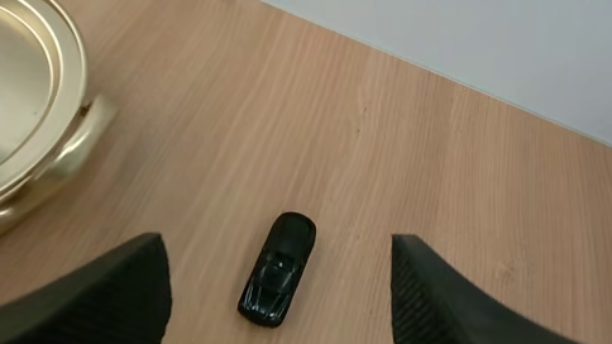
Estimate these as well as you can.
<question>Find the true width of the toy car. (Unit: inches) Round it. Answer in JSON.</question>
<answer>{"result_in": 1}</answer>
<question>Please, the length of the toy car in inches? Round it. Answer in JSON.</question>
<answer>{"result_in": 3}</answer>
